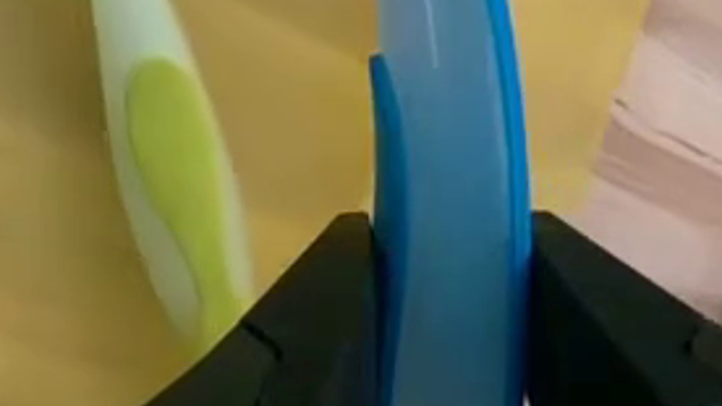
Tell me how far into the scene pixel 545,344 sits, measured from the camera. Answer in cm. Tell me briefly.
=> The range from the camera to pixel 545,344 is 8.8 cm.
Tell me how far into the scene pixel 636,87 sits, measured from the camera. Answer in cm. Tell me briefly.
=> The range from the camera to pixel 636,87 is 24.4 cm.
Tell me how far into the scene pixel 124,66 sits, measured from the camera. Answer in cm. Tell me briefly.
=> The range from the camera to pixel 124,66 is 17.4 cm.
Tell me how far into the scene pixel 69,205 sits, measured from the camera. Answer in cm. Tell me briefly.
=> The range from the camera to pixel 69,205 is 18.4 cm.
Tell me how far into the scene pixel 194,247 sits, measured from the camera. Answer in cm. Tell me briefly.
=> The range from the camera to pixel 194,247 is 18.5 cm.
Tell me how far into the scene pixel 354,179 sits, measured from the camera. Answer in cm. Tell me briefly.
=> The range from the camera to pixel 354,179 is 20.7 cm.
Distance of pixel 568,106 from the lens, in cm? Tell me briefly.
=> Relative to the camera, pixel 568,106 sits at a depth of 19.8 cm.
